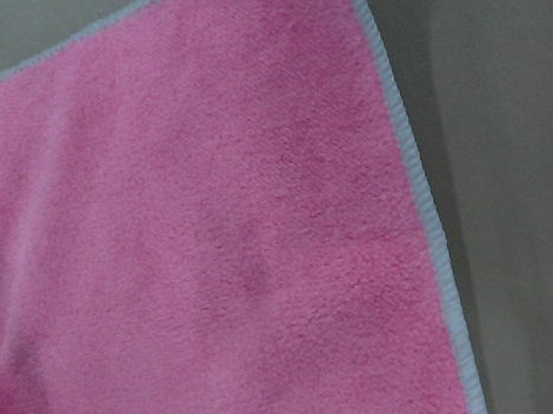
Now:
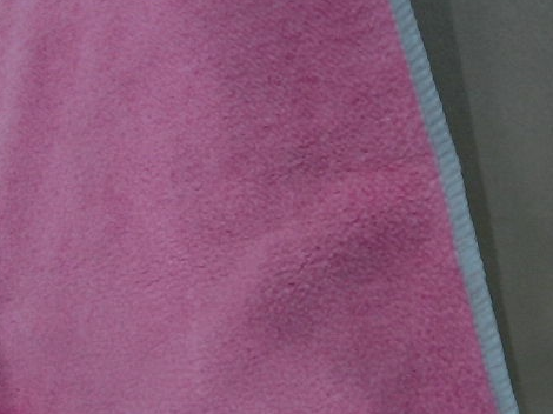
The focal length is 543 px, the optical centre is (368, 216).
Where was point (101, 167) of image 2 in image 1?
[133, 225]
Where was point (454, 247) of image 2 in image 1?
[442, 309]
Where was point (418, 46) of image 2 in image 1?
[409, 138]
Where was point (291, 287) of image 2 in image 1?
[300, 338]
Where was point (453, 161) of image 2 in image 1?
[440, 236]
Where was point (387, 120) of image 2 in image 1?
[384, 198]
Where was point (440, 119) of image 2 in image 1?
[428, 200]
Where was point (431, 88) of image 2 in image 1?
[421, 174]
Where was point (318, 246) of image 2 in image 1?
[324, 304]
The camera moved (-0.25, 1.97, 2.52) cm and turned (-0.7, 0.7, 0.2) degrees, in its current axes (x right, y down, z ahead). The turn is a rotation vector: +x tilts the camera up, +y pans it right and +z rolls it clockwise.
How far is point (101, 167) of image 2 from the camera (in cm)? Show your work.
In image 1: (133, 225)
Lens distortion: small
Corrected for the turn = (133, 225) rotated by (0.7, -0.7, -0.2) degrees = (125, 219)
Shift in y = 219 − 167 = 52 px
Pixels from centre = 219 − 216 = 3 px
Depth = (focal length × move down − pixels from centre × move ahead) / shift = (543 × 1.97 − 3 × 2.52) / 52 = (1069.71 − 7.56) / 52 = 1062.15 / 52 = 20.4 cm
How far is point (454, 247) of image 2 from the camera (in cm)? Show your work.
In image 1: (442, 309)
Lens distortion: small
Corrected for the turn = (442, 309) rotated by (0.7, -0.7, -0.2) degrees = (435, 302)
Shift in y = 302 − 247 = 55 px
Pixels from centre = 302 − 216 = 86 px
Depth = (focal length × move down − pixels from centre × move ahead) / shift = (543 × 1.97 − 86 × 2.52) / 55 = (1069.71 − 216.72) / 55 = 852.99 / 55 = 15.5 cm
